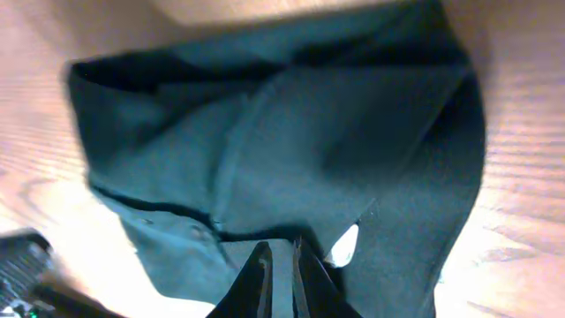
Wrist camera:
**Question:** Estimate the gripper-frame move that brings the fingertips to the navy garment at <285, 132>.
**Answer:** 0.2 centimetres right, 2.9 centimetres up, 4.7 centimetres forward

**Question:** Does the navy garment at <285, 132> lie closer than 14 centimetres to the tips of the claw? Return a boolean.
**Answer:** True

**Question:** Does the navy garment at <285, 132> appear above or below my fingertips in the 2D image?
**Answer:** Above

